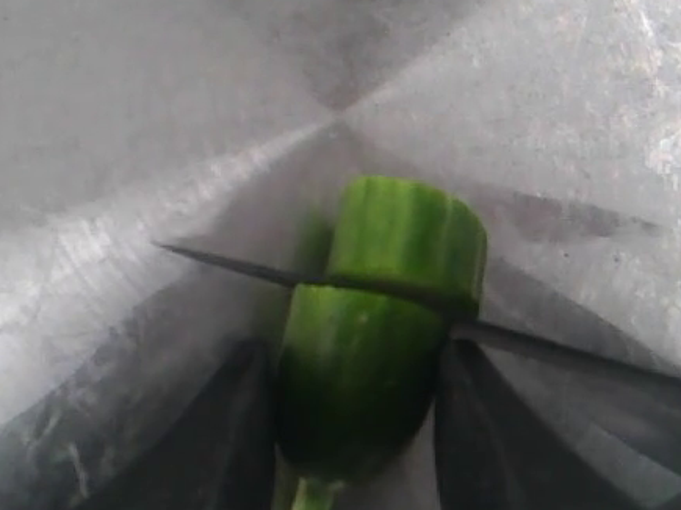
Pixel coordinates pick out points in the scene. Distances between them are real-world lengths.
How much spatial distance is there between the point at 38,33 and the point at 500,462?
96mm

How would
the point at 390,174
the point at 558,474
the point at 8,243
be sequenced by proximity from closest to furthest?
the point at 558,474, the point at 8,243, the point at 390,174

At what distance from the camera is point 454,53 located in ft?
0.47

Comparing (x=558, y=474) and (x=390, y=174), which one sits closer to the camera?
(x=558, y=474)

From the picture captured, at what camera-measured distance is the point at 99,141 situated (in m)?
0.12

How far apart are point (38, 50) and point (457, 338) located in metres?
0.08

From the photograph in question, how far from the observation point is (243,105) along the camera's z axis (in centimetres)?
13.0

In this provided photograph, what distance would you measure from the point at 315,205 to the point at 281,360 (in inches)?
1.19

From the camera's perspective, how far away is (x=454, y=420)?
100 millimetres

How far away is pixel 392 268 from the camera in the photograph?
0.354 ft

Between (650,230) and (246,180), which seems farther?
(650,230)

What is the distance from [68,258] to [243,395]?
0.122 feet

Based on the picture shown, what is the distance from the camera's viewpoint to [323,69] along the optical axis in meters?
0.14

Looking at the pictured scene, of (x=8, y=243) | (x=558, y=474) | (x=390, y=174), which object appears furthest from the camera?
(x=390, y=174)

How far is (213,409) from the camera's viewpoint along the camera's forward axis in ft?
0.31

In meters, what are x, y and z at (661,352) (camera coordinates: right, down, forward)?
(0.060, 0.018, 0.147)

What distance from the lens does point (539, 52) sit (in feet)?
0.49

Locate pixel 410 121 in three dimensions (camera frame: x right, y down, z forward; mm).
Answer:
(13, -24, 139)

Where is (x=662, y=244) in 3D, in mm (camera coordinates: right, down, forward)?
(63, -2, 151)

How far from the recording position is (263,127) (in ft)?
0.43

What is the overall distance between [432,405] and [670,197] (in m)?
0.07

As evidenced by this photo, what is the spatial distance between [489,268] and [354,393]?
46mm
